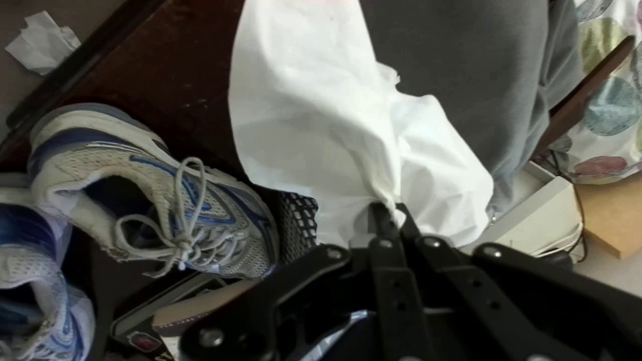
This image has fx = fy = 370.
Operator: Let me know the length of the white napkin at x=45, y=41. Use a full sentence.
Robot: The length of the white napkin at x=45, y=41 is about 14.2 centimeters.
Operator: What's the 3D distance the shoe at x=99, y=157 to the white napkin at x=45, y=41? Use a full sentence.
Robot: The segment joining the shoe at x=99, y=157 and the white napkin at x=45, y=41 has a length of 94.9 centimeters.
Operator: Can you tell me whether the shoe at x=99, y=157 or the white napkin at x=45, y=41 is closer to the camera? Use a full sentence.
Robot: In the comparison between the shoe at x=99, y=157 and the white napkin at x=45, y=41, the closer to the camera is the shoe.
